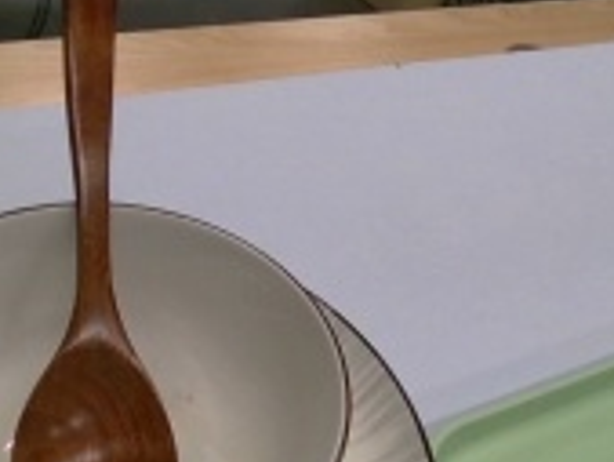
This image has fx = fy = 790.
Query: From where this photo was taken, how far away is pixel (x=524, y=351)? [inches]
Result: 12.6 inches
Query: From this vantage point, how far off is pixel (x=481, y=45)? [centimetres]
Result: 59.1 centimetres
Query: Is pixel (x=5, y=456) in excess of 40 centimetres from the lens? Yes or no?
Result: no
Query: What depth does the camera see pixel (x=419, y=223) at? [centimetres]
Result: 37.0 centimetres
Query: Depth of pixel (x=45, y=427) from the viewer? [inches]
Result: 7.0 inches
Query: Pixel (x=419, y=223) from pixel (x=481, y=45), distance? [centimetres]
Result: 26.5 centimetres
